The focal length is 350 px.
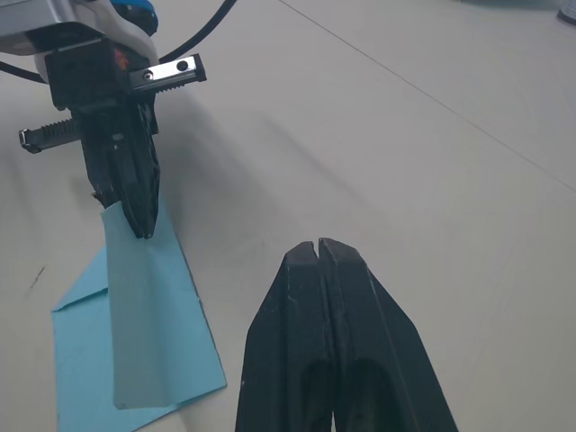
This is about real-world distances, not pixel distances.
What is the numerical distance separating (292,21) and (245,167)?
0.256m

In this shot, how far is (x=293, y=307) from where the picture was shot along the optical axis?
0.218 feet

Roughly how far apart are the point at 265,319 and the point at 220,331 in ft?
0.408

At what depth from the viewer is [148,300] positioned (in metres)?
0.179

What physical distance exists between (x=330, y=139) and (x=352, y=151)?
21 mm

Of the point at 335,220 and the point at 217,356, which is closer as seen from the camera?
the point at 217,356

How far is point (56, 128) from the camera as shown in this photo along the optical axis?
0.208 metres

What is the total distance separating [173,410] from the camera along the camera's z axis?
0.158 m

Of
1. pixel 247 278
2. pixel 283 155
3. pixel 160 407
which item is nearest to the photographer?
pixel 160 407

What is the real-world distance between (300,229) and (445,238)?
0.093 m

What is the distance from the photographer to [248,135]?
28.1 centimetres

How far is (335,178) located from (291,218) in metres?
0.049

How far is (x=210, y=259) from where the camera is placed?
207 mm

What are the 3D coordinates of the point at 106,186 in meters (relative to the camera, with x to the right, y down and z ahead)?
(-0.095, -0.014, 0.183)

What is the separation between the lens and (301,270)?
0.246 feet

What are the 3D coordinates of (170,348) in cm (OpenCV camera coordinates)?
(-5.8, 6.6, 17.3)

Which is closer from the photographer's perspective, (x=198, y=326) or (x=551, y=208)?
(x=198, y=326)

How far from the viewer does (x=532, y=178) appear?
26.7cm

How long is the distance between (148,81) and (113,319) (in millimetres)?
128

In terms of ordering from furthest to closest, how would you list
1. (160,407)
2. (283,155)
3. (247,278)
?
(283,155)
(247,278)
(160,407)

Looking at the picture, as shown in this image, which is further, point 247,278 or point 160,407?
point 247,278

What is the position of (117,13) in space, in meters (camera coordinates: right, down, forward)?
(-0.096, -0.113, 0.196)

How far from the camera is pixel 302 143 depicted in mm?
278
